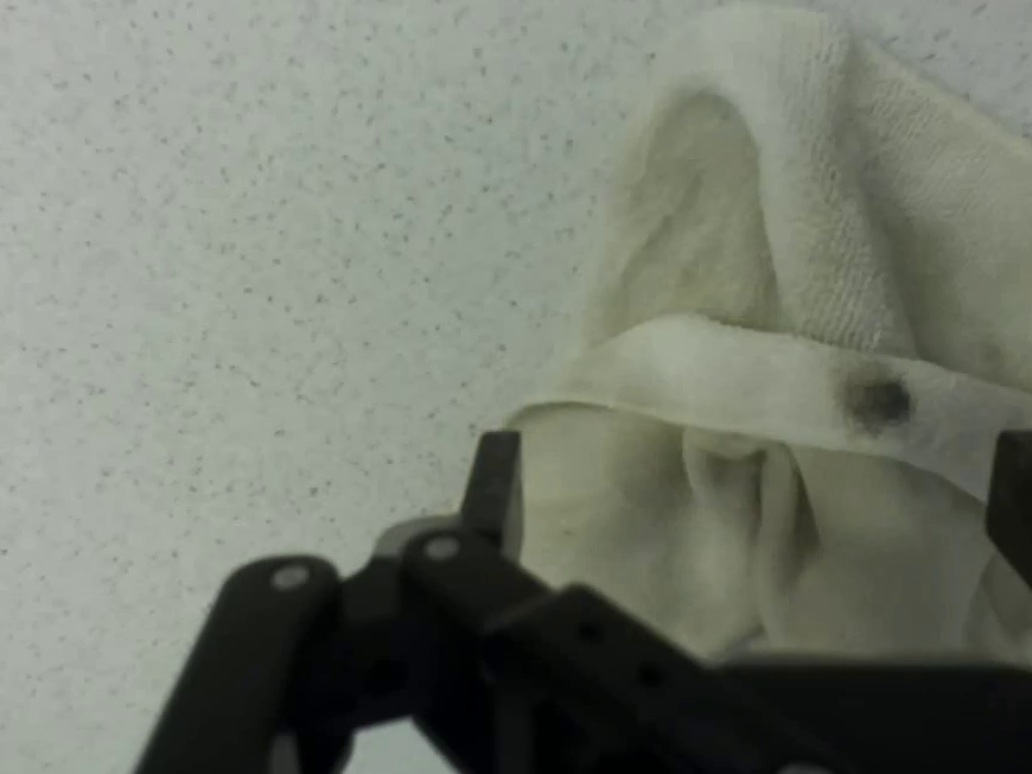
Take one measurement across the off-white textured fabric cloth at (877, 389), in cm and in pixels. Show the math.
True size ≈ 16.0 cm
Opposite edges: (713, 652), (1030, 145)
Size in pixels = sqrt((1030 - 713)^2 + (652 - 145)^2) = 598 px
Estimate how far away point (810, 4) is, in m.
0.21
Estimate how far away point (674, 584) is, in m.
0.25
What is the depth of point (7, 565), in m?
0.28
